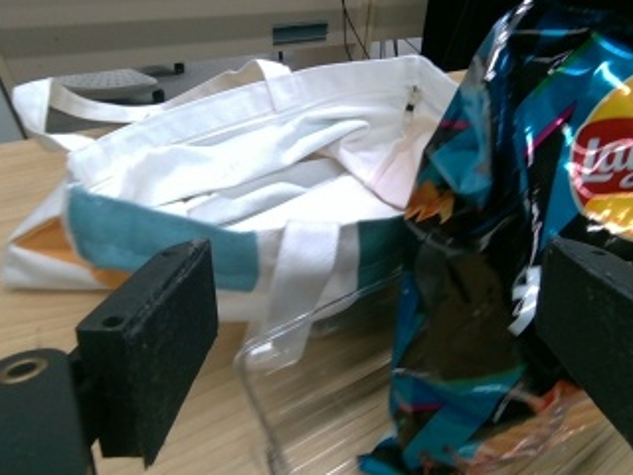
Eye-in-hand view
Need depth of the white tote bag located at (240, 149) from the camera. Answer in meters. Return JSON.
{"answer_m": 0.372}

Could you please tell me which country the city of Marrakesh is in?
Marrakesh is in Morocco.

Relative to the camera, is the spot at (410, 64) farther off than the spot at (345, 297)? Return JSON.
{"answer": true}

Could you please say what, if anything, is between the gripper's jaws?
A shiny Lay's snack packet is between the jaws, near the right one, though it isn't clear whether it is being gripped.

I want to know how far the spot at (378, 347) is from the camera. Answer in meters. Return JSON.
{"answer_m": 0.274}

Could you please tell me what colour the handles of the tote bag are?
The handles of the tote bag are white.

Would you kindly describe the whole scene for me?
An open fabric tote bag sits on a light wooden table, with a clear plastic container in front of it and a shiny Lay's snack packet upright on the right. Two black gripper jaws reach in from the left and right sides. Behind the table, there is a pale panel or wall and some dark cables.

